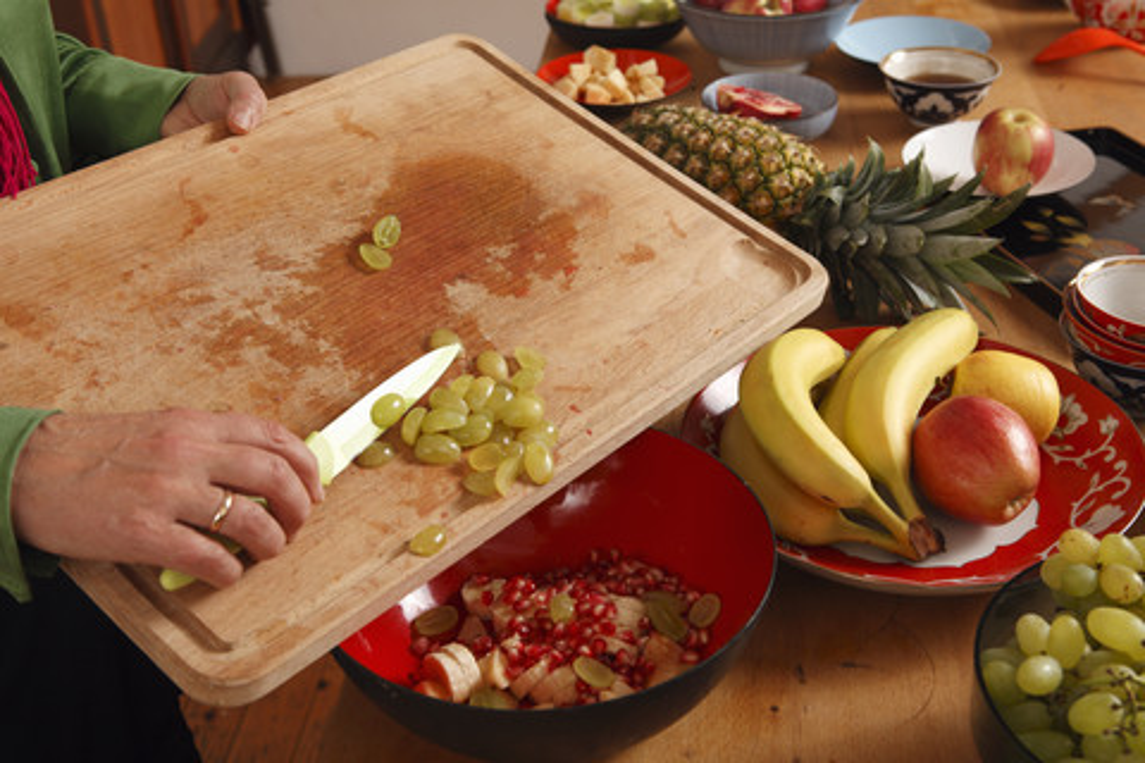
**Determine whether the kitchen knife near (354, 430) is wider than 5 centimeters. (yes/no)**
No

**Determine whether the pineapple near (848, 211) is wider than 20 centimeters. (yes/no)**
No

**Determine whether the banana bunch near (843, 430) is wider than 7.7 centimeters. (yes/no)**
Yes

